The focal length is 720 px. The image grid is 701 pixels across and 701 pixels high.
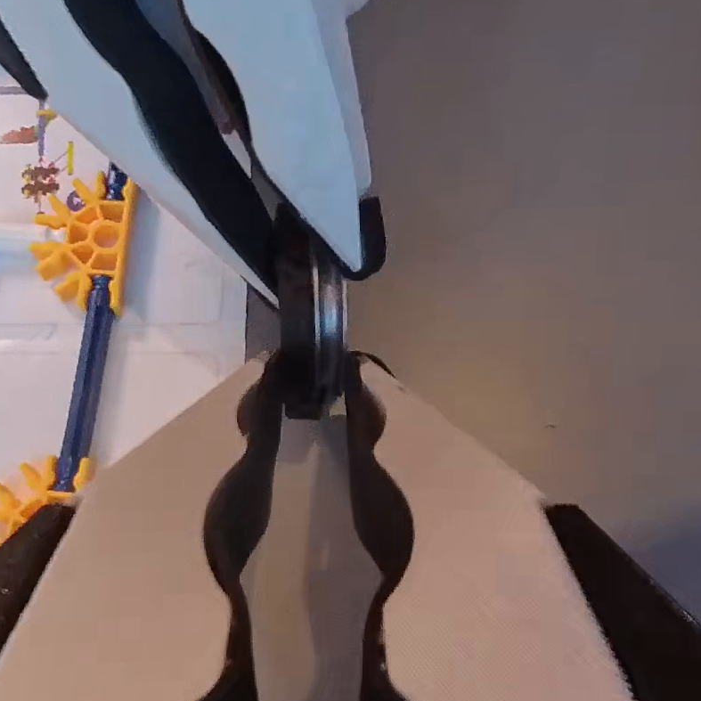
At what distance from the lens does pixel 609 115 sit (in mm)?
208

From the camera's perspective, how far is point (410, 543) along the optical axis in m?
0.090

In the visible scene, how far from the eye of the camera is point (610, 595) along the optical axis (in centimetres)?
8.1

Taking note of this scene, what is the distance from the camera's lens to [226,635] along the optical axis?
7.3cm

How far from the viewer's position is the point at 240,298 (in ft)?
0.605

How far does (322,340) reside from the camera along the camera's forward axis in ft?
0.467

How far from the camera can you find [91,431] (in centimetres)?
16.9

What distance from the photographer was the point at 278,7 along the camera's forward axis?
0.121 meters
